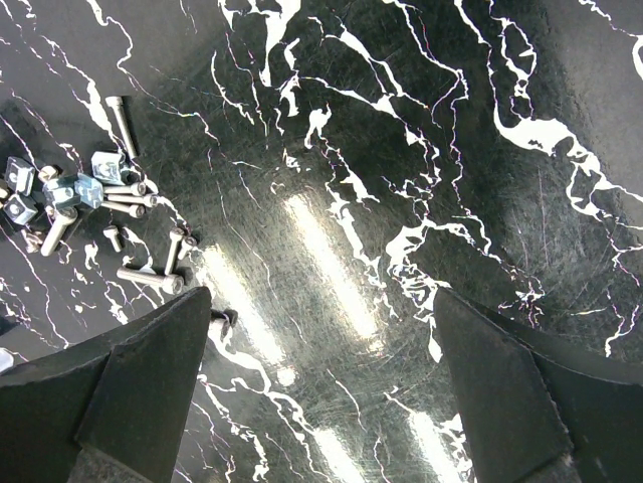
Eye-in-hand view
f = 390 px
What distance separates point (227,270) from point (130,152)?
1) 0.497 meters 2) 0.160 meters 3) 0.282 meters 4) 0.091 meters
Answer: 4
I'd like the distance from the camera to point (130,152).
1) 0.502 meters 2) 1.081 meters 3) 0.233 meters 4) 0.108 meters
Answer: 3
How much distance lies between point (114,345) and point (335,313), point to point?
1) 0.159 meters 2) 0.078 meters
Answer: 1
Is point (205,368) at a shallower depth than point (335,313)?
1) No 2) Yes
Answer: 1
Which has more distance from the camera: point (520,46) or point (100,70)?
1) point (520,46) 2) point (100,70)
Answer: 2
